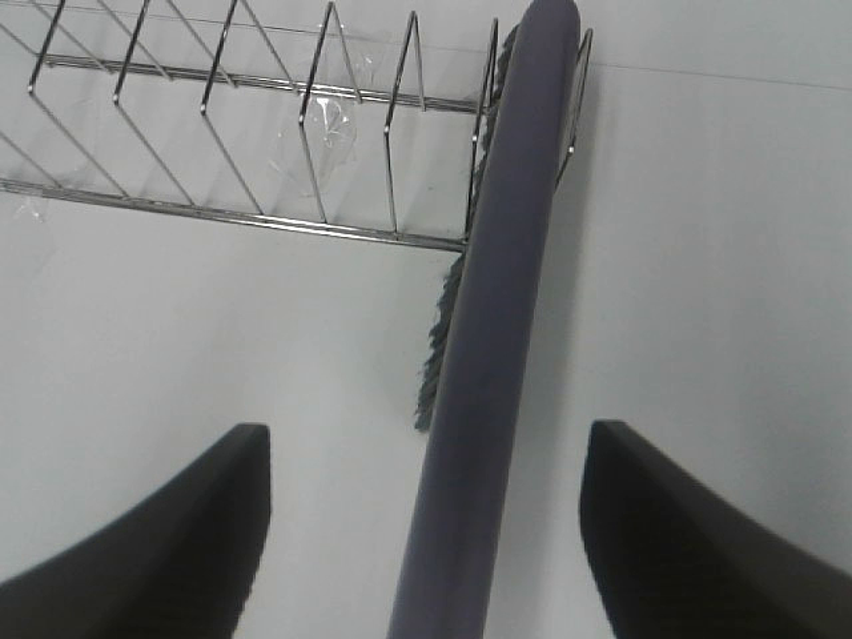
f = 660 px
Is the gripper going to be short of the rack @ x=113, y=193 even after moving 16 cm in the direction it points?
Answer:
Yep
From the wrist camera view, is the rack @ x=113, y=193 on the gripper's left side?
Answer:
Yep
